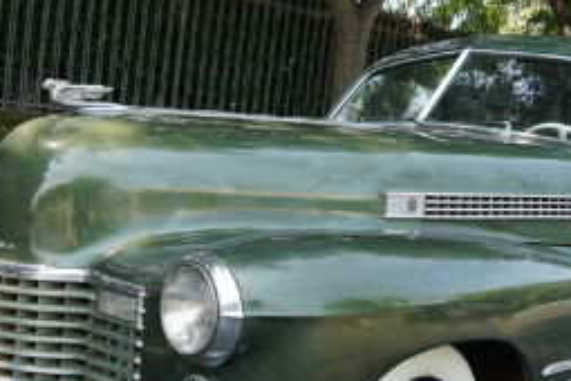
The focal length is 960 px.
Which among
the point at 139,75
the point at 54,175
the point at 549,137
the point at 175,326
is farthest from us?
the point at 139,75

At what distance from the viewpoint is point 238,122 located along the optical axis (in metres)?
3.29

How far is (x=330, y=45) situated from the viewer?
45.5 feet

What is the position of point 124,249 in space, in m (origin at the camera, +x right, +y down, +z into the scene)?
(-0.46, 0.17, 2.72)

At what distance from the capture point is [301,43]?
13.5 m

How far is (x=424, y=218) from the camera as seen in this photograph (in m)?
3.18

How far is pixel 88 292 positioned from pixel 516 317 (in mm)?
1264

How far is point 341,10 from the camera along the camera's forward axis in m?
10.6

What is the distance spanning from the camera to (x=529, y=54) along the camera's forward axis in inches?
161

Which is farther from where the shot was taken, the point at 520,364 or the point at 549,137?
the point at 549,137

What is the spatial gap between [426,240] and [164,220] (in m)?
0.79

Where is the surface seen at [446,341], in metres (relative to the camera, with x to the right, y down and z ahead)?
(0.45, 0.42, 2.65)

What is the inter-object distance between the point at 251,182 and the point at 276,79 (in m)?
10.5

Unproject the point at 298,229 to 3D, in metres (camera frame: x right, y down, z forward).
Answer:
(0.04, 0.12, 2.92)

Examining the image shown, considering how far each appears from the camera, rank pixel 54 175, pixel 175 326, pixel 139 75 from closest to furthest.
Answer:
1. pixel 175 326
2. pixel 54 175
3. pixel 139 75

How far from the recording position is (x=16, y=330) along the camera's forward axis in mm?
2751

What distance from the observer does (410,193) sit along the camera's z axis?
3.18 m

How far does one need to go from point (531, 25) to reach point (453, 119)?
16.1 m

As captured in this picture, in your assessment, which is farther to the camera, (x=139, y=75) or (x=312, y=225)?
(x=139, y=75)

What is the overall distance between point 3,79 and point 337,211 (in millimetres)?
8800

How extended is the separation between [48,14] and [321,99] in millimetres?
4501

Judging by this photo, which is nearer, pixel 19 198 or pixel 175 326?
pixel 175 326

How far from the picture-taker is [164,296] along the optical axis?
240 centimetres
